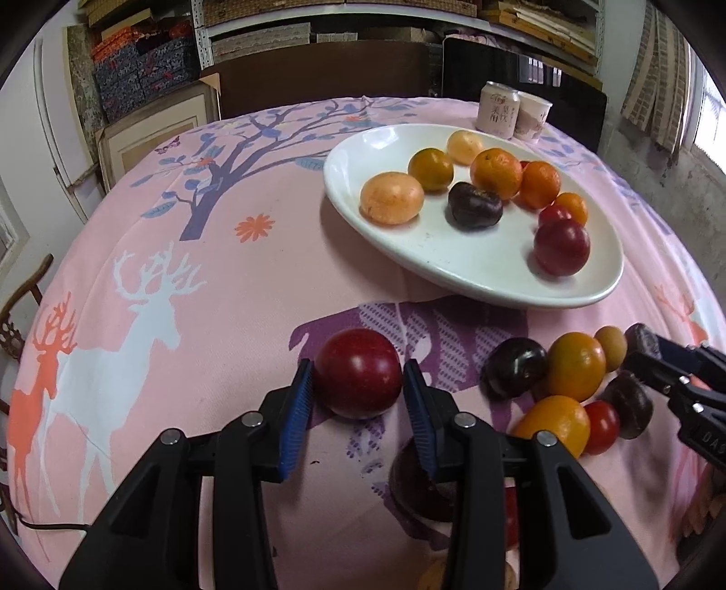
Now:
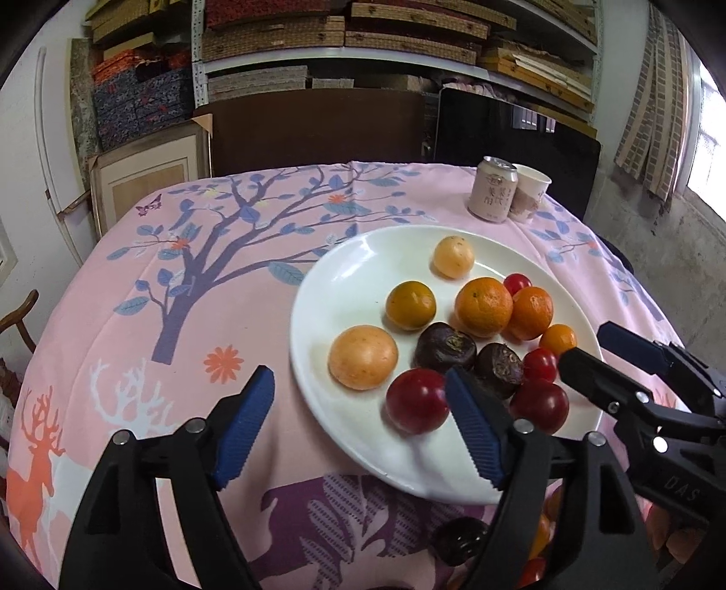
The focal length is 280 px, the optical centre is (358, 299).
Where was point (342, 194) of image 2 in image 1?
[357, 116]
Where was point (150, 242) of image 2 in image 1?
[173, 167]
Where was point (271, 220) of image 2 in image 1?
[292, 134]
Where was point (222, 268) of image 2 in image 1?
[249, 167]
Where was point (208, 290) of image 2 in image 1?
[237, 182]
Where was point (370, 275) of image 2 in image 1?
[391, 157]
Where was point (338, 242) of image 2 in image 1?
hidden
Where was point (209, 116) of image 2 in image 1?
[216, 75]
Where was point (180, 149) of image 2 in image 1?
[188, 110]
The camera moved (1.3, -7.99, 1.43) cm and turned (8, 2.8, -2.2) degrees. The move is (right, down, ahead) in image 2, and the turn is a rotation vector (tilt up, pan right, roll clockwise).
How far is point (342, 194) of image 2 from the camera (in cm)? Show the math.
Match in image 1: (357, 116)
Lens distortion: too large to triangulate
Estimated depth ≈ 39.5 cm
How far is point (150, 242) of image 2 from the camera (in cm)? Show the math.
Match in image 1: (173, 167)
Lens distortion: too large to triangulate
Estimated depth ≈ 30.4 cm
